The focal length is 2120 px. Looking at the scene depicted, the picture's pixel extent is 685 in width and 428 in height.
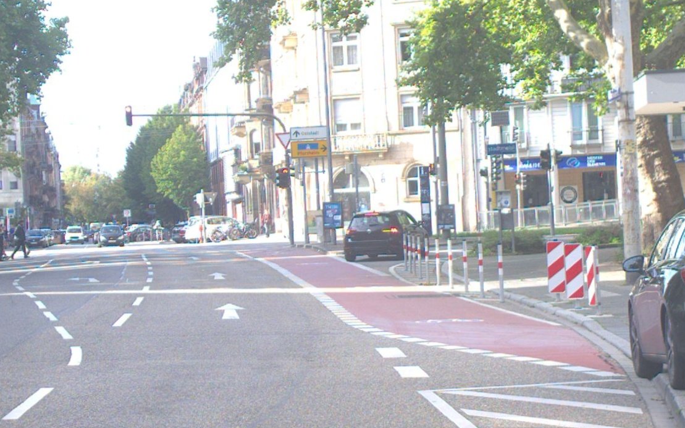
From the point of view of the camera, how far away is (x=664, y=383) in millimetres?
18446

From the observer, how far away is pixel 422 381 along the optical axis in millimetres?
18716

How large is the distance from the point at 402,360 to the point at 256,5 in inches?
1046

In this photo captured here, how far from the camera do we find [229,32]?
160 ft

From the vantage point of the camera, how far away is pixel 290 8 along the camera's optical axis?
48096 millimetres

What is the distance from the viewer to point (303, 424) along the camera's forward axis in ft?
49.0

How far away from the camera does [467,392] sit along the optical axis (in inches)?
686

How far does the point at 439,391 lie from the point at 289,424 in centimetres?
283

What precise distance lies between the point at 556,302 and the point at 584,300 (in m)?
0.52

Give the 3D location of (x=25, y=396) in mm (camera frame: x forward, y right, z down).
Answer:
(17834, -2686, 1532)

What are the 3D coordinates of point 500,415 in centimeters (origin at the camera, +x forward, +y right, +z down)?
(1558, 116, 147)

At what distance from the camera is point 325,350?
23344 millimetres

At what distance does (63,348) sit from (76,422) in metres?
8.74

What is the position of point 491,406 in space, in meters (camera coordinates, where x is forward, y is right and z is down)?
(16.18, 1.14, 1.46)

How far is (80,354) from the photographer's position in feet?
75.6

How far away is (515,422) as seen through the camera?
15093mm
